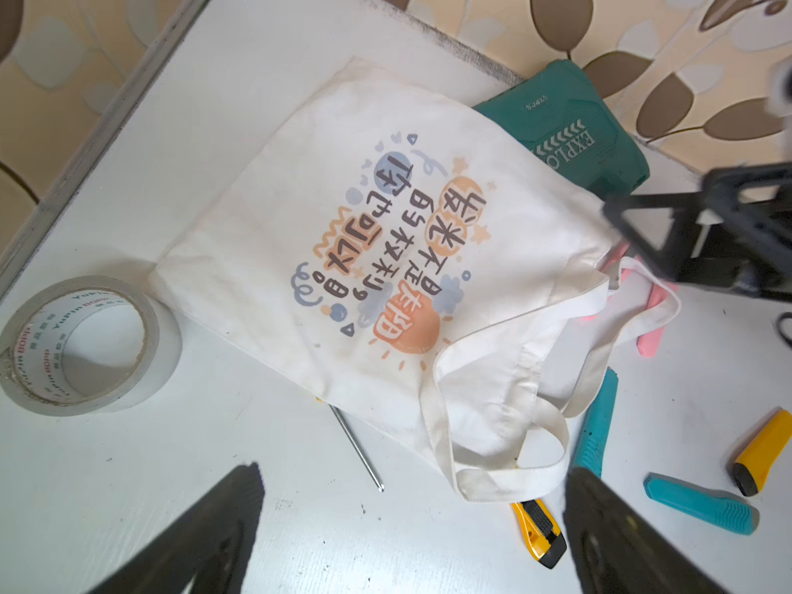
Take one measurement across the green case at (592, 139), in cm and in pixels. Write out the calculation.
Actual size ~ 19.7 cm
Endpoints: (521, 83), (644, 179)
Size in pixels = sqrt((644 - 521)**2 + (179 - 83)**2) = 156 px
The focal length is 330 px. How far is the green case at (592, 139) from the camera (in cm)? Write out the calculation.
Distance = focal length * actual size / size in pixels = 330 * 19.7 / 156 = 41.7 cm
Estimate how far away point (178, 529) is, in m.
0.069
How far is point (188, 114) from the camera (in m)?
0.344
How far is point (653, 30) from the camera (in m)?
0.426
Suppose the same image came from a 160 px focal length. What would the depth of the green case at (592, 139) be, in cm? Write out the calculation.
Distance = focal length * actual size / size in pixels = 160 * 19.7 / 156 = 20.2 cm
